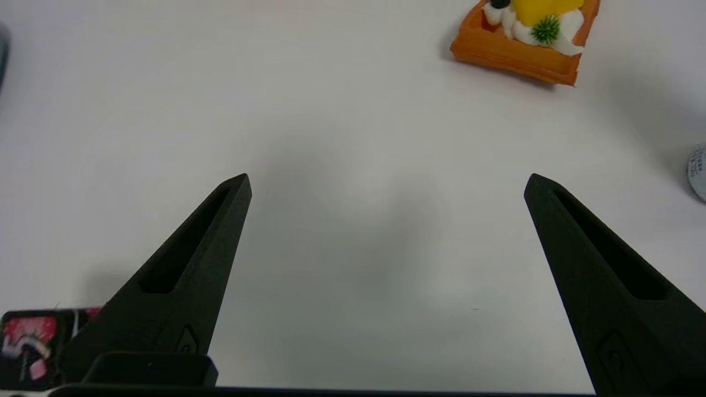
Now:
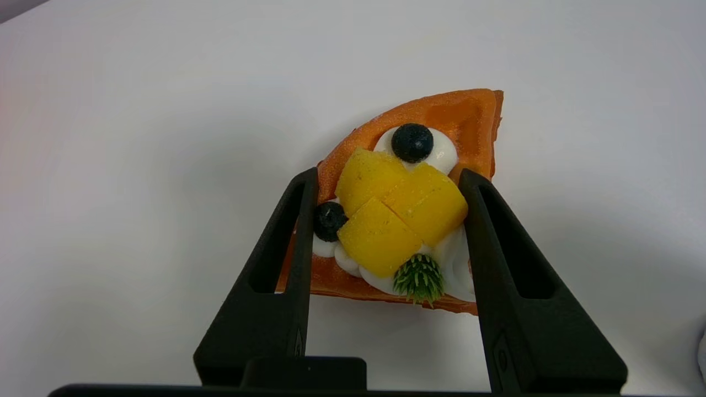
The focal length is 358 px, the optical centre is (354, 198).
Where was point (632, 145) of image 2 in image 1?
[680, 57]
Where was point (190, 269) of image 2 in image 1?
[387, 68]
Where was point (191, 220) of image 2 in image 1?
[395, 45]
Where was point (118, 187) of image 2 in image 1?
[359, 21]
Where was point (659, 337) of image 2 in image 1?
[654, 160]
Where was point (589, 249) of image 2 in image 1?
[627, 106]
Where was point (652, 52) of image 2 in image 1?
out of view
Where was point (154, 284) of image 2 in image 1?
[365, 71]
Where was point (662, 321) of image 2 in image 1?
[659, 152]
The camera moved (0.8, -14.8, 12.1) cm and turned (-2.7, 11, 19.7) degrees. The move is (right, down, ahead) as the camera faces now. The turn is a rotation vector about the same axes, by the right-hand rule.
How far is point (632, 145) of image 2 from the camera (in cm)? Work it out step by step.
Same point in image 1: (680, 57)
Lens distortion: small
With the camera's turn undone = (680, 57) rotated by (2.7, -11, -19.7) degrees = (520, -25)
Disparity in y = -25 − 145 = -170 px
Pixels from centre = -25 − 198 = -223 px
Depth = (focal length × move down − pixels from centre × move ahead) ÷ disparity = (358 × (-14.8) − (-223) × 12.1) ÷ (-170) = (-5298.4 − (-2698.3)) ÷ (-170) = -2600.1 ÷ (-170) = 15.3 cm
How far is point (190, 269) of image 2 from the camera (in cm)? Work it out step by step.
Same point in image 1: (387, 68)
Lens distortion: small
With the camera's turn undone = (387, 68) rotated by (2.7, -11, -19.7) degrees = (269, 55)
Disparity in y = 55 − 269 = -214 px
Pixels from centre = 55 − 198 = -143 px
Depth = (focal length × move down − pixels from centre × move ahead) ÷ disparity = (358 × (-14.8) − (-143) × 12.1) ÷ (-214) = (-5298.4 − (-1730.3)) ÷ (-214) = -3568.1 ÷ (-214) = 16.7 cm
